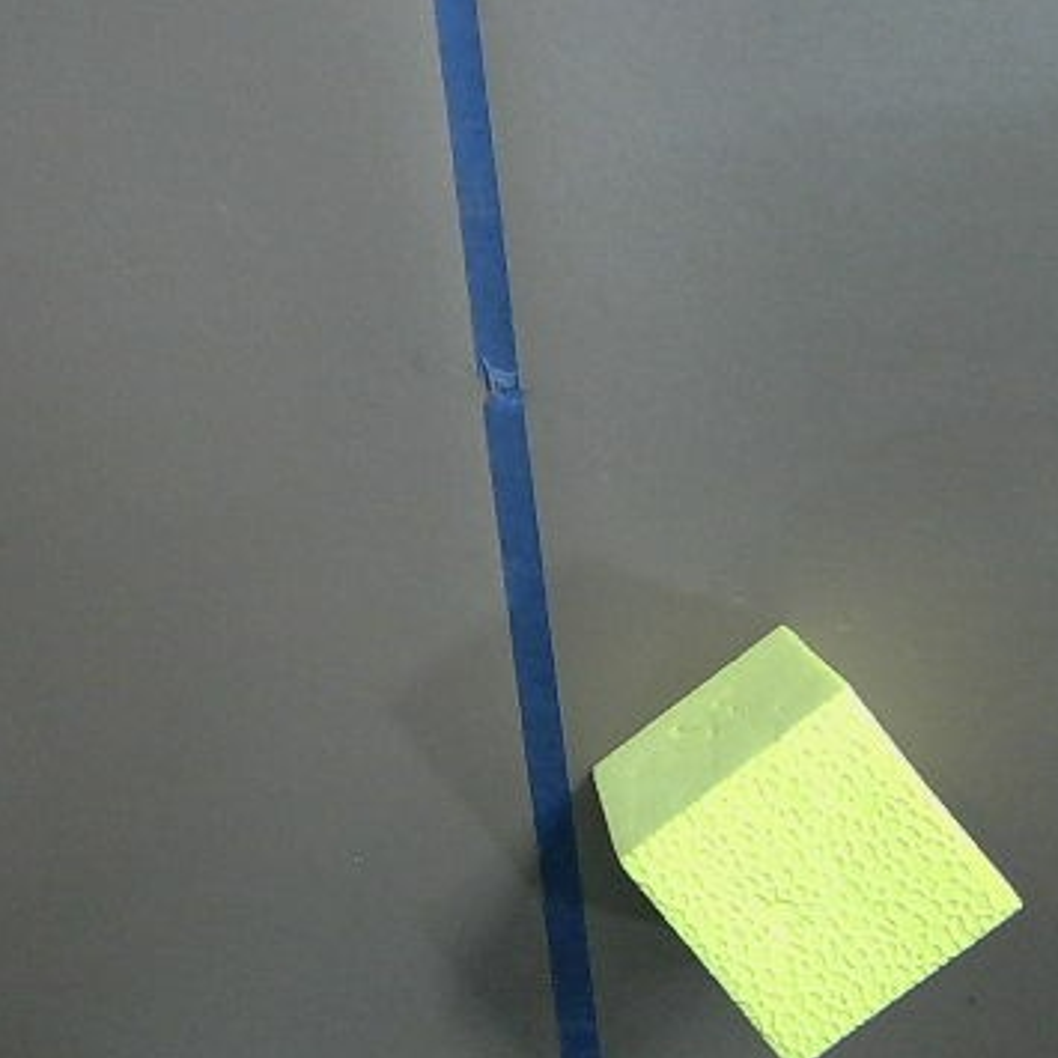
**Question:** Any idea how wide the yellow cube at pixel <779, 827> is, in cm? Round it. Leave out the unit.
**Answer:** 8

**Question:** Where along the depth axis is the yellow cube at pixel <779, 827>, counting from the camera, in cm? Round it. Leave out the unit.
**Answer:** 28

